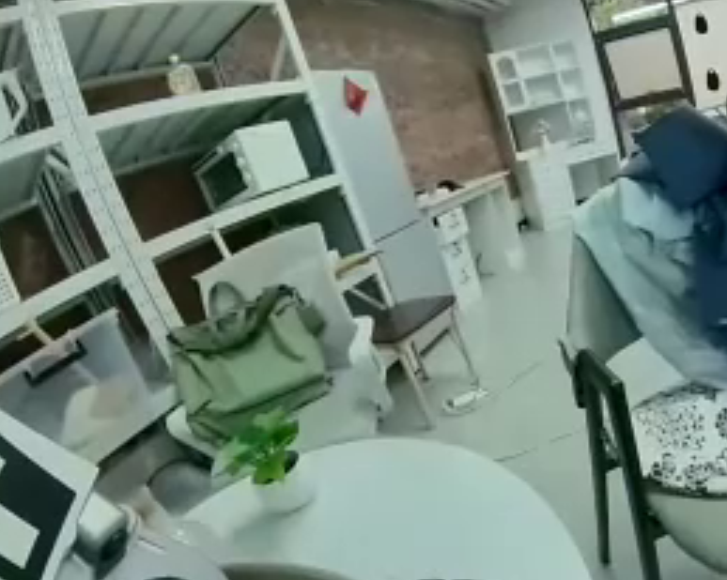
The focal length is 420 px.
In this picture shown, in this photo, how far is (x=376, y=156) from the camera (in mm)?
2145

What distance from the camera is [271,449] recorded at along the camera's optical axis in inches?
14.20

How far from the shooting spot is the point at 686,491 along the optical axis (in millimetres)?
385

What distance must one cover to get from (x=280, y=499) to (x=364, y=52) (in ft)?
11.283

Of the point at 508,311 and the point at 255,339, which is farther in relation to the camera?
the point at 508,311

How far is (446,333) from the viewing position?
239.7 cm

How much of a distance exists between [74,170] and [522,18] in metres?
4.680

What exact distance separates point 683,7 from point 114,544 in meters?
5.411

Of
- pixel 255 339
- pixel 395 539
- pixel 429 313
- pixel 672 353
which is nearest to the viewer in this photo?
pixel 395 539

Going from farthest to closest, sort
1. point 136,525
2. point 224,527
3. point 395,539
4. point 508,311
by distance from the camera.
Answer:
point 508,311
point 224,527
point 395,539
point 136,525

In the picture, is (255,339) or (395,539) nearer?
(395,539)

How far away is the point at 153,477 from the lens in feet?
5.691

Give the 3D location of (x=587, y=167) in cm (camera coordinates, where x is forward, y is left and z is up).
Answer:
(414.9, -230.0, 138.6)

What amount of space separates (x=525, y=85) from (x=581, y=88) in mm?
585

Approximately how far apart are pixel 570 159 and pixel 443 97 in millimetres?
1339

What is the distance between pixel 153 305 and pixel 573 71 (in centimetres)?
445.1

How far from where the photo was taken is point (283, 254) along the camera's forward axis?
135.2 centimetres

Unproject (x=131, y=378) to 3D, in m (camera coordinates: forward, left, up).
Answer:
(1.179, 0.674, -0.231)

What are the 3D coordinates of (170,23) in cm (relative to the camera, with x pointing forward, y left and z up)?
(162.6, 79.5, 107.8)

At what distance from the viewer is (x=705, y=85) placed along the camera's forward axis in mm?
3410

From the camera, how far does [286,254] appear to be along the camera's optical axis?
4.429ft

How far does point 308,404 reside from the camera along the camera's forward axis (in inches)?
44.97

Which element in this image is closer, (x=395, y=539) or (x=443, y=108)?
(x=395, y=539)
